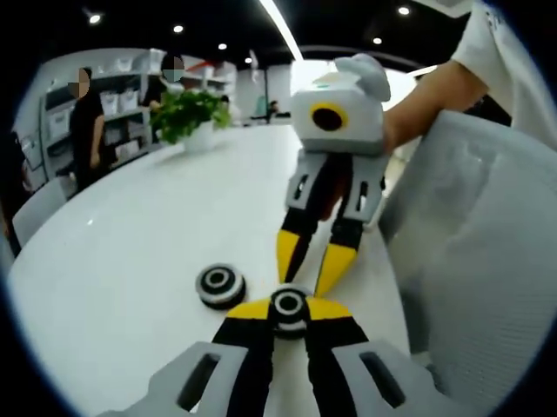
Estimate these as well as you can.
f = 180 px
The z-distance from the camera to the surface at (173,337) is 0.104 metres.
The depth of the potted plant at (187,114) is 0.568 metres.
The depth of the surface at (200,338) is 0.108 metres.
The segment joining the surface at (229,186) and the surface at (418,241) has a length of 0.336 metres.
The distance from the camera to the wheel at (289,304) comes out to 0.126 metres.
